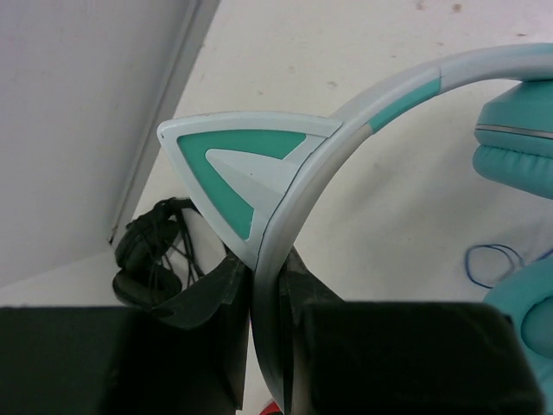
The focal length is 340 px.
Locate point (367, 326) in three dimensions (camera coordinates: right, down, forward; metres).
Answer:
(0.009, 0.011, 0.033)

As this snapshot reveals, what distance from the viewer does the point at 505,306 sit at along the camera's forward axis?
0.158 meters

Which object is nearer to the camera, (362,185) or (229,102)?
(362,185)

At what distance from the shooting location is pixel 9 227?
0.484 meters

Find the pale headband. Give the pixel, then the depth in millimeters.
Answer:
[289, 207], 102 millimeters

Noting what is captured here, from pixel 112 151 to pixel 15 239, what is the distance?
7.91 inches

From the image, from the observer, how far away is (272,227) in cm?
10.4

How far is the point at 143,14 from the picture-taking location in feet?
1.265

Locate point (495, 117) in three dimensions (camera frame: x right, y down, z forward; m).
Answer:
(0.077, -0.034, 0.118)

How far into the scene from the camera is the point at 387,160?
0.962 feet

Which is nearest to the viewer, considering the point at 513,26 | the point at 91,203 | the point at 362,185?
the point at 513,26

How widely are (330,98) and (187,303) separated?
0.885 ft

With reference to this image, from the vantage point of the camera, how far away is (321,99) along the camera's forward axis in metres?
0.315

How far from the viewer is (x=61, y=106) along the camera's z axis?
40.4cm

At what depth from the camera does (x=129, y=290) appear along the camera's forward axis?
0.418m

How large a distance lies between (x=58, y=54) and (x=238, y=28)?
197mm

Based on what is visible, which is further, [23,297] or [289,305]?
[23,297]

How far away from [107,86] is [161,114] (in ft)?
0.239
